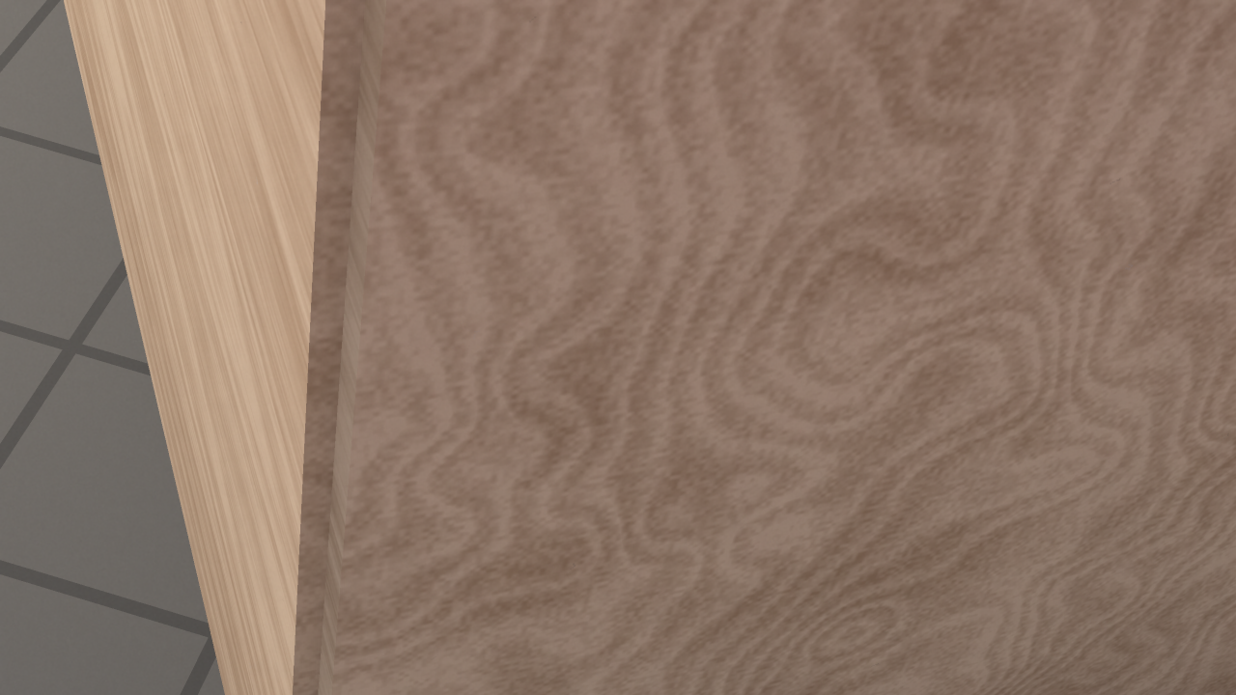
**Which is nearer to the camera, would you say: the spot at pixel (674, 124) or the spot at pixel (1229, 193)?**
The spot at pixel (674, 124).

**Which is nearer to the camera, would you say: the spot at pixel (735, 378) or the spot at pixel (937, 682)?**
The spot at pixel (735, 378).

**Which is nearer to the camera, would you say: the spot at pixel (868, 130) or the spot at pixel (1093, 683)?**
The spot at pixel (868, 130).

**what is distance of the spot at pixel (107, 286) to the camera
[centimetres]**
37.4 cm.

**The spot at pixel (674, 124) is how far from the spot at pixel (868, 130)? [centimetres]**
2.3 cm.

